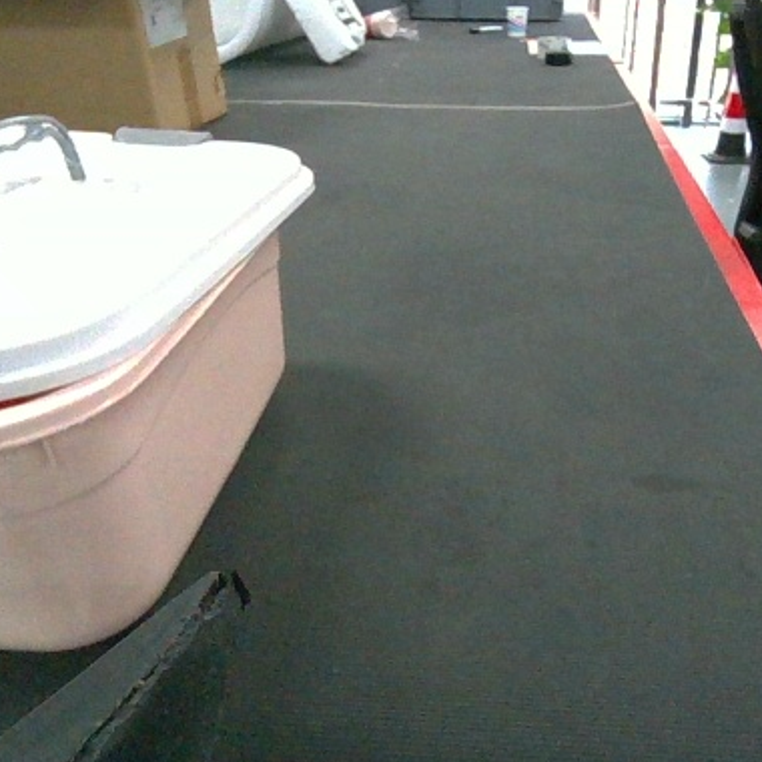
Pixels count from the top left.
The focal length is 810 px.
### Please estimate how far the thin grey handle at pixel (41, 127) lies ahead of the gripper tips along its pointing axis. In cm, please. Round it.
Approx. 37 centimetres.

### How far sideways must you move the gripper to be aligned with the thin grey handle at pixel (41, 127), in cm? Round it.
Left by 25 centimetres.

